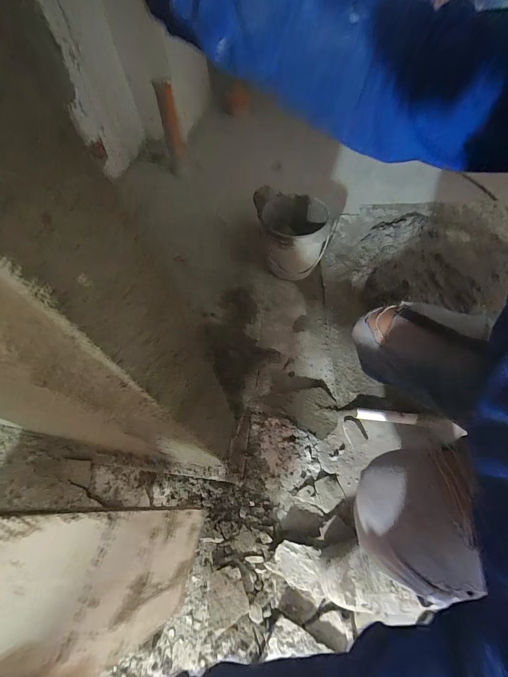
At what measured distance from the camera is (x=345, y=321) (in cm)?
88.1

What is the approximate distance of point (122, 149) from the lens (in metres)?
1.320

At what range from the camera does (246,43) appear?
239mm

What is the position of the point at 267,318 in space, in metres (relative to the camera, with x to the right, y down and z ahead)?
(0.041, -0.060, 0.905)

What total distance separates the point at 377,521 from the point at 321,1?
44.9 cm

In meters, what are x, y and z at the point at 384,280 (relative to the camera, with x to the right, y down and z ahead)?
(0.390, -0.174, 0.900)

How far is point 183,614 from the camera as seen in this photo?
1.872 feet

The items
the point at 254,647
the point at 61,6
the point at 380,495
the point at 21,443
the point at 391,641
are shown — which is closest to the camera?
the point at 391,641

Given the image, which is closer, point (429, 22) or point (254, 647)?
point (429, 22)

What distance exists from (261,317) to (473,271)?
0.665 meters

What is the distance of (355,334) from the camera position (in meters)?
0.639

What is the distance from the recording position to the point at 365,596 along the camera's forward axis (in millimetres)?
523

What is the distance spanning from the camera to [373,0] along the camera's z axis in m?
0.235

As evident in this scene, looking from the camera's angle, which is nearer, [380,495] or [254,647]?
[380,495]

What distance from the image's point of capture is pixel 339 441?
0.720 metres

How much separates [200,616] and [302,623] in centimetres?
19.1

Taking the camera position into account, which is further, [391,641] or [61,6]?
[61,6]

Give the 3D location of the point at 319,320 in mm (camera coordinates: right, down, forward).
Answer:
(194, -52, 895)

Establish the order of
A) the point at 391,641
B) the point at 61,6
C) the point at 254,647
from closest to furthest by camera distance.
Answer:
the point at 391,641 < the point at 254,647 < the point at 61,6

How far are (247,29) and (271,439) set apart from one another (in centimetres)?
71.2

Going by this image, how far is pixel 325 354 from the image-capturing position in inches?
32.97

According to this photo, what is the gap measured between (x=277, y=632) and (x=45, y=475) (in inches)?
23.19

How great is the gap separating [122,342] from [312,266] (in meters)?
0.777
